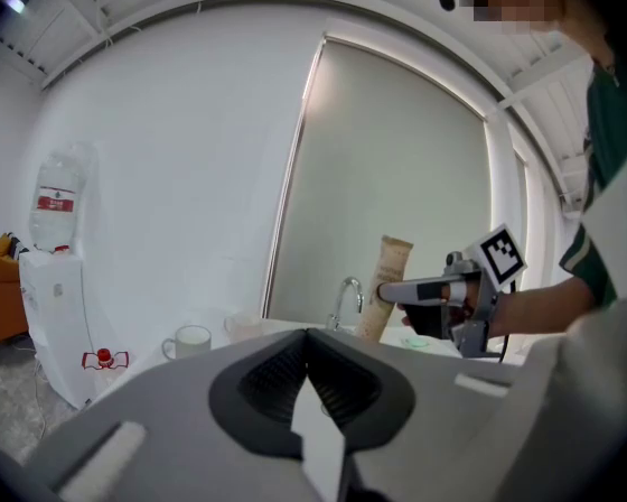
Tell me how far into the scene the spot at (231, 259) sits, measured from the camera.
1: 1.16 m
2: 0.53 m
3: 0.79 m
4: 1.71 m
2
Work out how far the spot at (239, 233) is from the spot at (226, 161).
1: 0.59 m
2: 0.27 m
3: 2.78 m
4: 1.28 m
2
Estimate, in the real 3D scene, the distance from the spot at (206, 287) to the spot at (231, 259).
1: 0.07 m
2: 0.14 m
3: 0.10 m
2
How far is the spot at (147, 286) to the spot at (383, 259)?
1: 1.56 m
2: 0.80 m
2
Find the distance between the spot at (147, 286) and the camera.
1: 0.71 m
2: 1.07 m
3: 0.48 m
3
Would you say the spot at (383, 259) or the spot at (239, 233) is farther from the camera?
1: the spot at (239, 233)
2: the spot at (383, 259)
1
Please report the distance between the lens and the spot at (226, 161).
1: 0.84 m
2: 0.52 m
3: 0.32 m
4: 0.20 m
2
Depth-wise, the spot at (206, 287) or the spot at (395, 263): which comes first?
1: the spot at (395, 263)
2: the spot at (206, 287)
1
